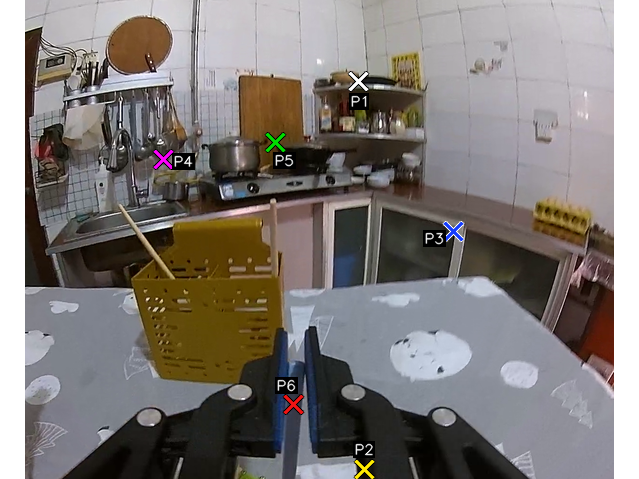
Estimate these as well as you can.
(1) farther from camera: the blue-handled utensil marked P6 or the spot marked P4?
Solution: the spot marked P4
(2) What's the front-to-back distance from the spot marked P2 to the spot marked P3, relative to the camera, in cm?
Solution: 116 cm
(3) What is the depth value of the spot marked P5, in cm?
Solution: 174 cm
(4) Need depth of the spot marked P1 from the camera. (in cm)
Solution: 168 cm
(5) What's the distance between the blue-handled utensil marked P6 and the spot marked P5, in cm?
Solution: 178 cm
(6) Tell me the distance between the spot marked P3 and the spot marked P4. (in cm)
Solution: 145 cm
